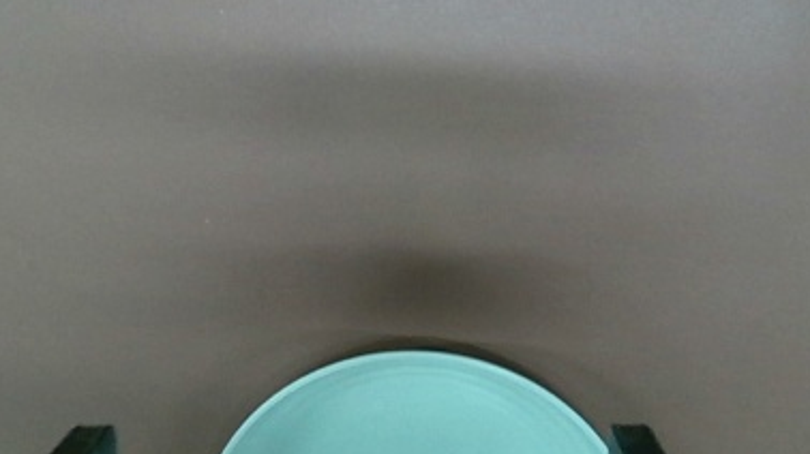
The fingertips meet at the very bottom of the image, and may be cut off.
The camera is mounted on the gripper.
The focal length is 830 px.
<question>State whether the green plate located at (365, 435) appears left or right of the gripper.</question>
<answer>left</answer>
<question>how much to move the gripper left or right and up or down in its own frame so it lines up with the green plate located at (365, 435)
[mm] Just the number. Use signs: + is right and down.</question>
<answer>(-14, 95)</answer>
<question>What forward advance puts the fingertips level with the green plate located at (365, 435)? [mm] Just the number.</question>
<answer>203</answer>
